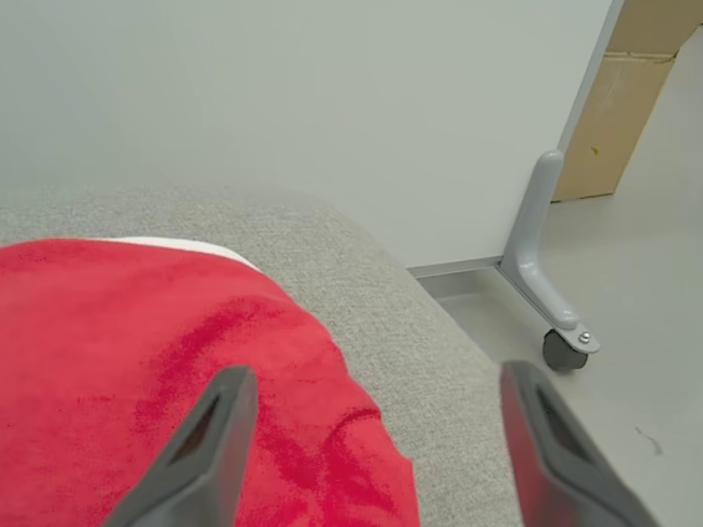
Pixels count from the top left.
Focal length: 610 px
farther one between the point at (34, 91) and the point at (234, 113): The point at (234, 113).
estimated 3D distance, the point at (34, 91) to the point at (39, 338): 0.458 metres.
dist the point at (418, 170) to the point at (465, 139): 0.069 metres.
